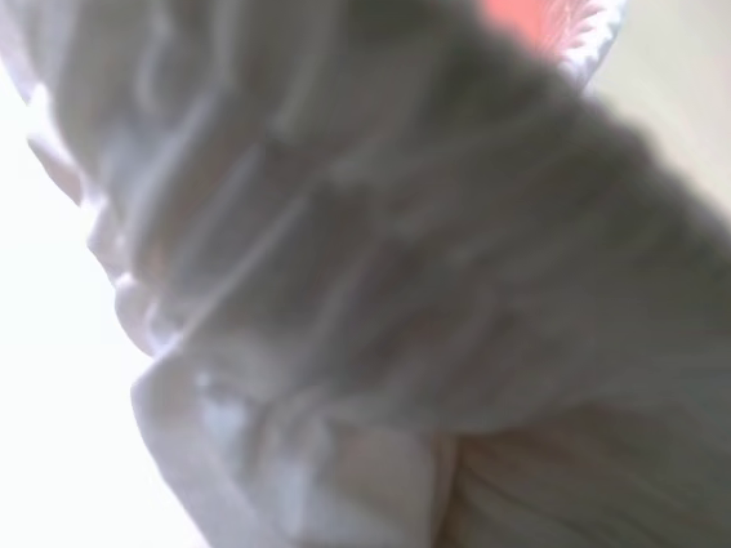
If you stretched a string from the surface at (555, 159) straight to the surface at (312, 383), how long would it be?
approx. 0.048 m
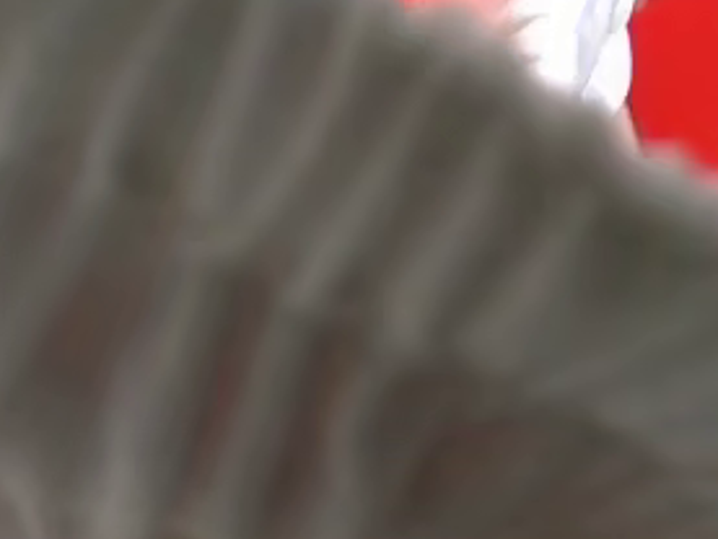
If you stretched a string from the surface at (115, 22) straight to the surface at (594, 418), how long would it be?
approx. 0.054 m
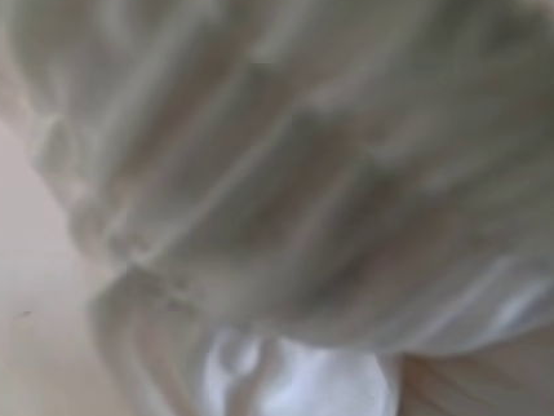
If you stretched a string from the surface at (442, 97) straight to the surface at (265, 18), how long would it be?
approx. 0.034 m
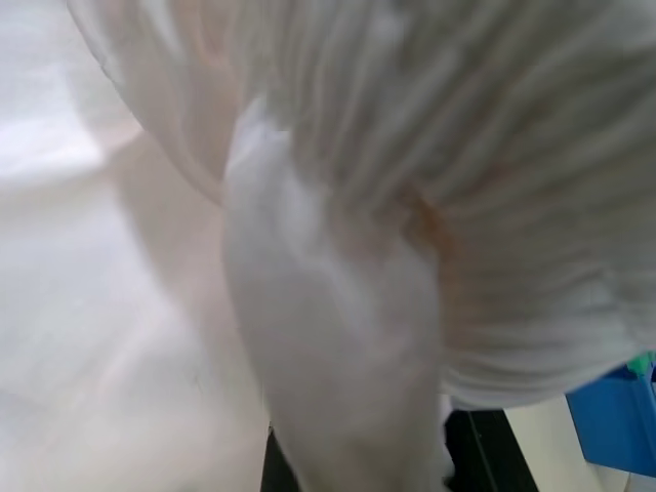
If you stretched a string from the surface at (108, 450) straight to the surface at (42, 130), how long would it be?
approx. 0.108 m
